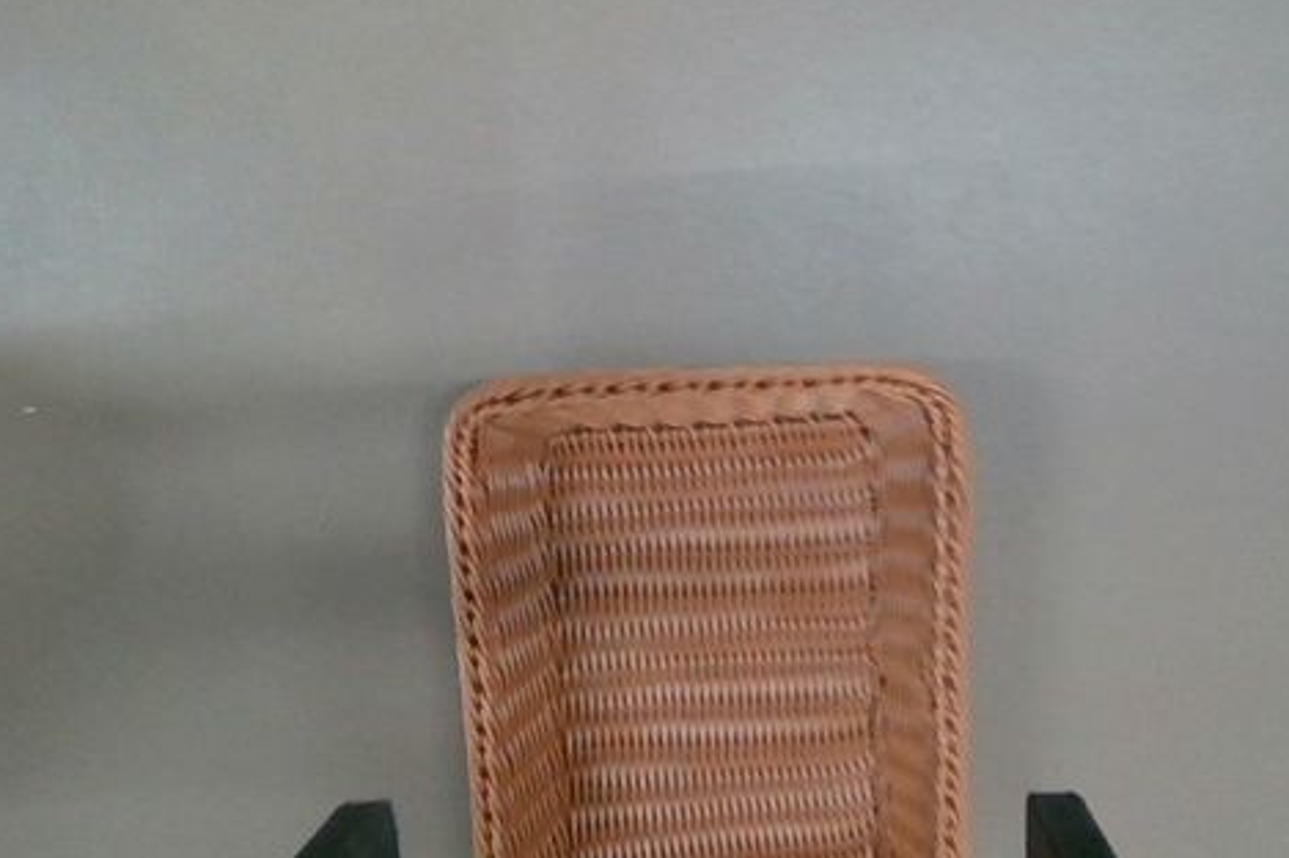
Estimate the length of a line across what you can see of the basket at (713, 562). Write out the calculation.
Actual size ≈ 24.5 cm
Edges: (464, 708), (964, 690)
Apparent size = √((964 − 464)² + (708 − 690)²) = 500 px
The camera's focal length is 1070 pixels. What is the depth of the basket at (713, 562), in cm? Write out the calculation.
Distance from the camera = focal length × actual size ÷ apparent size = 1070 × 24.5 ÷ 500 = 52.4 cm
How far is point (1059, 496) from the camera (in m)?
0.57
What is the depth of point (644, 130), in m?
0.53
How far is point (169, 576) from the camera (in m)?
0.56
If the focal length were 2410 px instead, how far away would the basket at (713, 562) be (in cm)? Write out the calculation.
Distance from the camera = focal length × actual size ÷ apparent size = 2410 × 24.5 ÷ 500 = 118.1 cm
